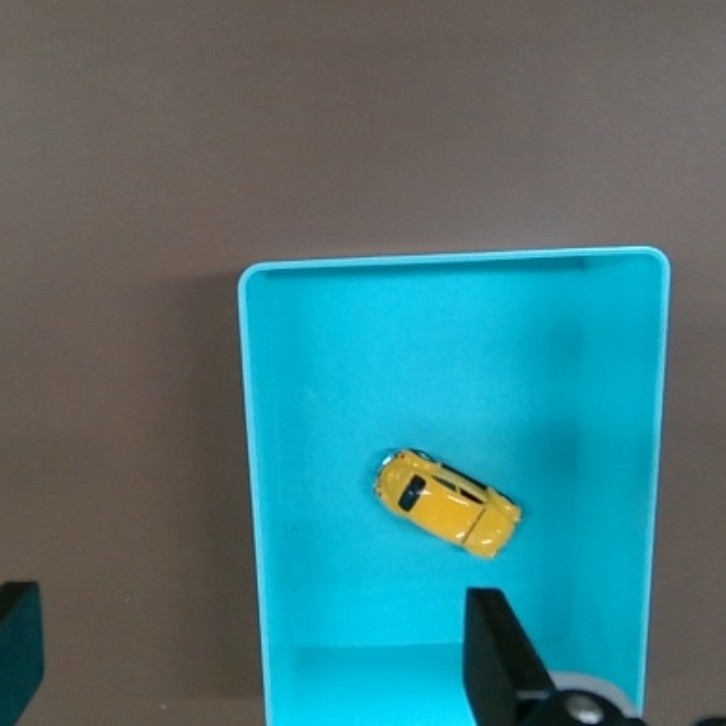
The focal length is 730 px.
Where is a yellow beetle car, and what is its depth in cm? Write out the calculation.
Pixel: (454, 506)
Edges: (381, 470), (509, 534)
Span in pixels = sqrt((509 - 381)^2 + (534 - 470)^2) = 143 px
Real span: about 10.1 cm
Depth = focal length * real span / span in pixels = 730 * 10.1 / 143 = 51.6 cm
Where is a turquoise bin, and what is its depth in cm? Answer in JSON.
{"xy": [512, 364], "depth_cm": 51.3}
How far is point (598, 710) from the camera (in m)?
0.102
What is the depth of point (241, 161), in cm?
48.5
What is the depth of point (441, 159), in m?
0.486
